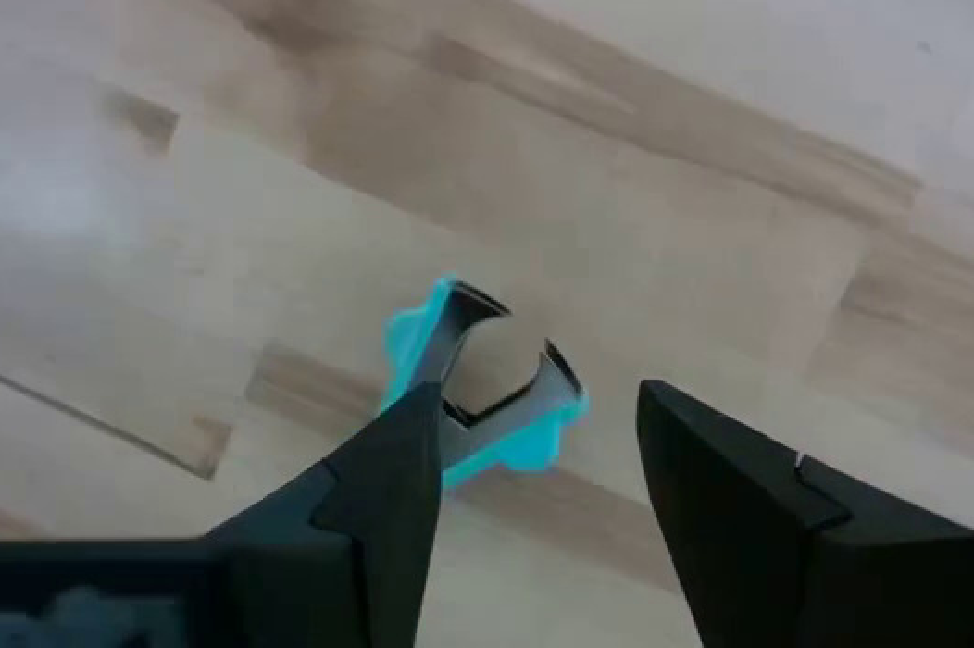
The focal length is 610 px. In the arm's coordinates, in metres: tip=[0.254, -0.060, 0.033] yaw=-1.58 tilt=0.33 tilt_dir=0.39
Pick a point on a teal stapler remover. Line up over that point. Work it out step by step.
Teal stapler remover: pixel (513, 419)
Going straight down, the gripper lands at: (559, 390)
Offset right in the image ≈ -0.010 m
Offset up in the image ≈ -0.007 m
Image right, in the arm's axes = (cos(yaw), sin(yaw)) = (cos(-1.58), sin(-1.58)) = (-0.009, -1.000)
Image up, in the arm's axes = (-sin(yaw), cos(yaw)) = (1.000, -0.009)
Move = offset right * image right + offset up * image up = -0.010 * (-0.009, -1.000) + (-0.007) * (1.000, -0.009) = (-0.007, 0.010) m
Goal = tip + move = (0.254, -0.060) + (-0.007, 0.010) = (0.247, -0.050) m
Length of the move = sqrt((-0.007)^2 + 0.010^2) = 0.012 m
Lined up before moving (within 0.02 m)? 0.012 < 0.02, so yes
